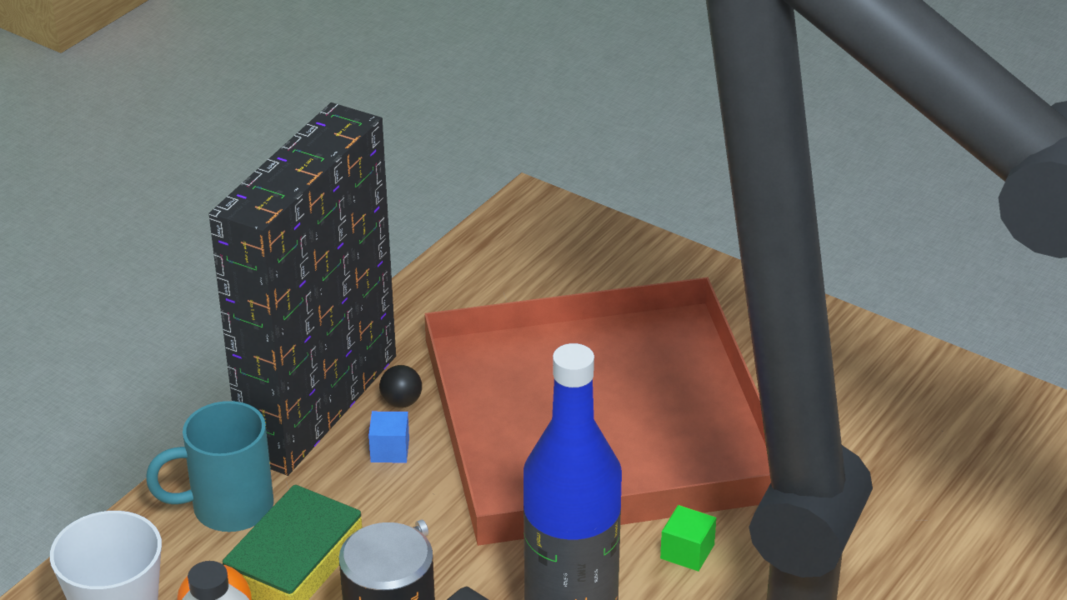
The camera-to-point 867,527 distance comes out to 6.1 ft.
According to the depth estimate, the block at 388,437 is 6.2 ft from the camera.
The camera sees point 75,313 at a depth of 11.4 ft.
